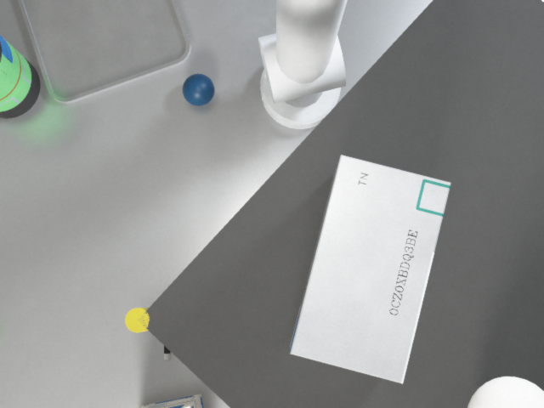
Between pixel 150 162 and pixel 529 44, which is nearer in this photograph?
pixel 529 44

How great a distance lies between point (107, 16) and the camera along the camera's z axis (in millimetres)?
1153

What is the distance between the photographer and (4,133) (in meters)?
1.140

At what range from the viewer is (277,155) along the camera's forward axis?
44.46 inches

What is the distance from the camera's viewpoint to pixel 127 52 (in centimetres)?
114.6

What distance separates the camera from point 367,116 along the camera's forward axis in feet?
1.950

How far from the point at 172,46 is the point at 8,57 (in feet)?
0.750

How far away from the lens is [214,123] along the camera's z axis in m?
1.136

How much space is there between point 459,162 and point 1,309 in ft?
2.411

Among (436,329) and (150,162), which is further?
(150,162)

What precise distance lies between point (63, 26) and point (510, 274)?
2.570 ft

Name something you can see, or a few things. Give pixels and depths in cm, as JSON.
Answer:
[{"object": "ball", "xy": [198, 89], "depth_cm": 109.8}]

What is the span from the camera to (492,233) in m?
0.583

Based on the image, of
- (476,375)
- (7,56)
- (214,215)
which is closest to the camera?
(476,375)

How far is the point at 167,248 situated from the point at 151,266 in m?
0.032

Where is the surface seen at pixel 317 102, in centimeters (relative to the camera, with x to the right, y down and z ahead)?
(5.9, -13.3, 110.1)

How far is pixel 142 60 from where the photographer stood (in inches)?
45.06

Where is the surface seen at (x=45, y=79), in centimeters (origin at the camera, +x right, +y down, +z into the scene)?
(-30.5, -16.8, 113.6)
